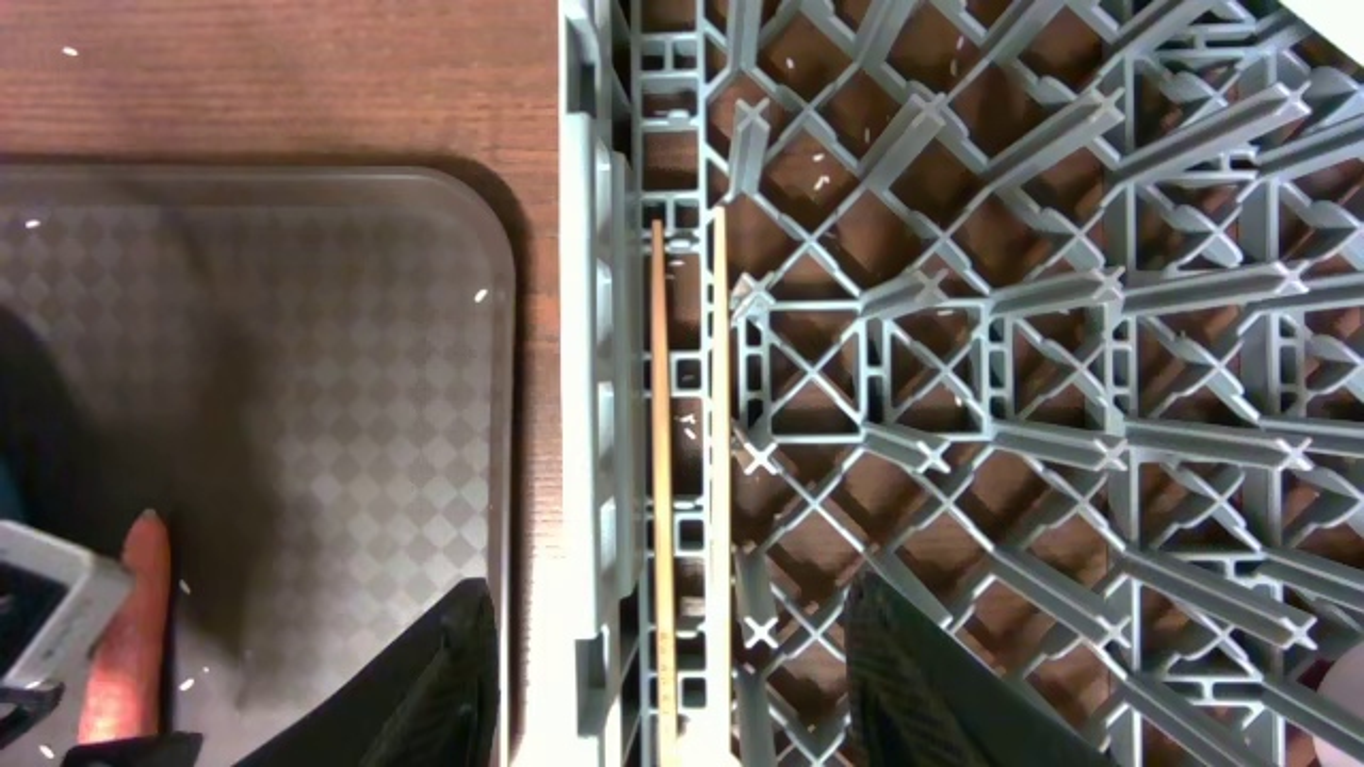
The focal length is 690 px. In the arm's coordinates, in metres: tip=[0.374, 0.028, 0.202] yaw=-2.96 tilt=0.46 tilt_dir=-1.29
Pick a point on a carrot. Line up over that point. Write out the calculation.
Carrot: pixel (120, 714)
Going straight down, the gripper lands at: (699, 478)
Gap right in the image ≈ -0.248 m
Gap up in the image ≈ -0.106 m
Image right, in the arm's axes = (cos(yaw), sin(yaw)) = (cos(-2.96), sin(-2.96)) = (-0.984, -0.181)
Image up, in the arm's axes = (-sin(yaw), cos(yaw)) = (0.181, -0.984)
Move = gap right · image right + gap up · image up = -0.248 · (-0.984, -0.181) + (-0.106) · (0.181, -0.984) = (0.225, 0.149) m
Target = tip + move = (0.374, 0.028) + (0.225, 0.149) = (0.599, 0.177) m
Length of the move = √(0.225² + 0.149²) = 0.270 m
Lined up to begin with (within 0.02 m)? 0.270 ≥ 0.02, so no
